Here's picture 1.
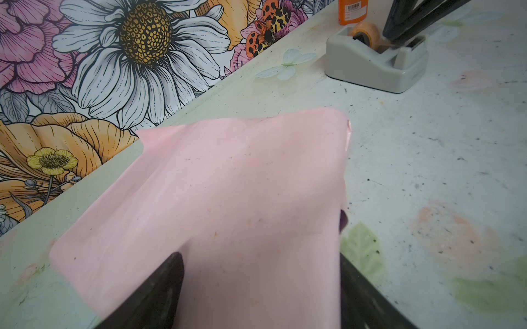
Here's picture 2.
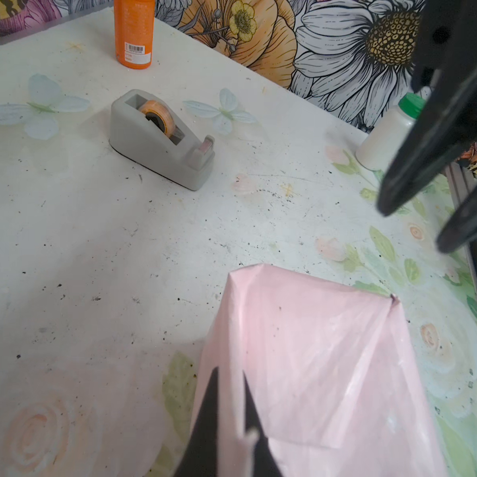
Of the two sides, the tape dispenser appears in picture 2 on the left.
